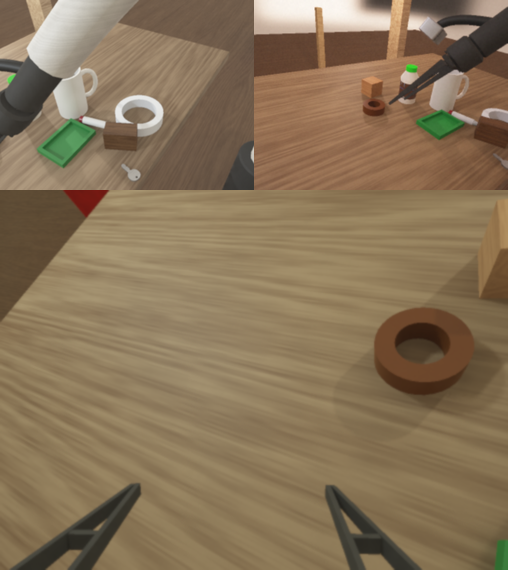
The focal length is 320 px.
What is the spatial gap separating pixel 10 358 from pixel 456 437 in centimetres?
45.0

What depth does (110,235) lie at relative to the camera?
43.3cm

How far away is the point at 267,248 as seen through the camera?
32.1 centimetres

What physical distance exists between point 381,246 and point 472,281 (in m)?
0.078

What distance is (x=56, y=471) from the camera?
27.1 centimetres

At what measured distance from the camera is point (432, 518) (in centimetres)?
17.4

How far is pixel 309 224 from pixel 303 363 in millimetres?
163

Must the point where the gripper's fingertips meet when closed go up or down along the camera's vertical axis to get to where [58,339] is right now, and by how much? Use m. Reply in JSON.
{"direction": "up", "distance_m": 0.085}

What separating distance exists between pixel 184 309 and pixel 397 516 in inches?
9.92

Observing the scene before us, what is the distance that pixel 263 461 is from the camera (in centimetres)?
21.9

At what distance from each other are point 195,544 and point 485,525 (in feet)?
0.550

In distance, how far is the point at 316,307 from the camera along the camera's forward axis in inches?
10.49

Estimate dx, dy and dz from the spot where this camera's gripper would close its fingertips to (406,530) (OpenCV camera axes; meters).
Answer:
(0.092, 0.046, 0.067)

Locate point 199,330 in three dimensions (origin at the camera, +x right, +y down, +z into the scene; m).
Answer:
(-0.051, -0.046, 0.296)

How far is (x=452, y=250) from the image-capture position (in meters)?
0.251

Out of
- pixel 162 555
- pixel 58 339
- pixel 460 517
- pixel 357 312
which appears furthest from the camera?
pixel 58 339

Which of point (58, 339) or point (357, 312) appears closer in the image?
point (357, 312)

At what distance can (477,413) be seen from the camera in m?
0.191

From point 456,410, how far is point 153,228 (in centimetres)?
39.4

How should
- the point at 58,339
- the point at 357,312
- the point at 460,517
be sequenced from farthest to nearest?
the point at 58,339, the point at 357,312, the point at 460,517

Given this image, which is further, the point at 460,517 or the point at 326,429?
the point at 326,429

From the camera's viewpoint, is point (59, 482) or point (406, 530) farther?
point (59, 482)

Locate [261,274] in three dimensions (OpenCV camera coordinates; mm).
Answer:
(7, -102, 306)

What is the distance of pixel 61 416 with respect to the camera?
0.983 ft

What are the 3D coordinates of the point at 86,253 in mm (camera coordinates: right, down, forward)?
(-228, -172, 430)

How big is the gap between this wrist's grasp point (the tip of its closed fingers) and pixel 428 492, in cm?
13.2

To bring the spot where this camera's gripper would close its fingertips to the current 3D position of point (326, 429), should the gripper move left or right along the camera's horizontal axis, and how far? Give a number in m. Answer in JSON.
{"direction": "right", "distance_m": 0.057}
